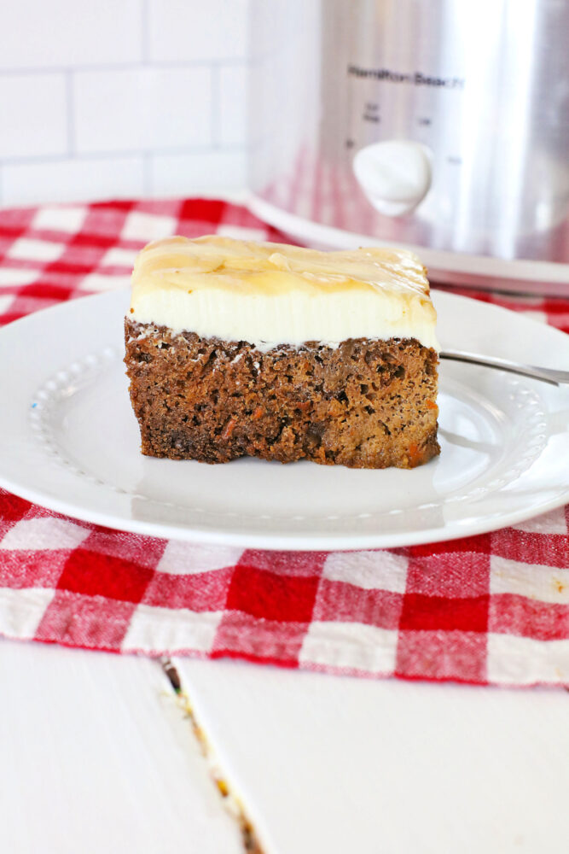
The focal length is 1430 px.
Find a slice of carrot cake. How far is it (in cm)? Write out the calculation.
Position in the image: (283, 353)
Opposite edges: (124, 333), (434, 371)
Size in pixels = √((434 − 124)² + (371 − 333)²) = 312 px
True size ≈ 8.6 cm
Distance = focal length × true size / size in pixels = 1430 × 8.6 / 312 = 39.4 cm
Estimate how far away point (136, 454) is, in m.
0.395
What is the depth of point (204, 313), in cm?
38.5
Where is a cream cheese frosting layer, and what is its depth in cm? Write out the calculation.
Position in the image: (281, 291)
Opposite edges: (133, 283), (430, 301)
Size in pixels = √((430 − 133)² + (301 − 283)²) = 298 px
True size ≈ 8.0 cm
Distance = focal length × true size / size in pixels = 1430 × 8.0 / 298 = 38.4 cm
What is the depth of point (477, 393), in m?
0.424
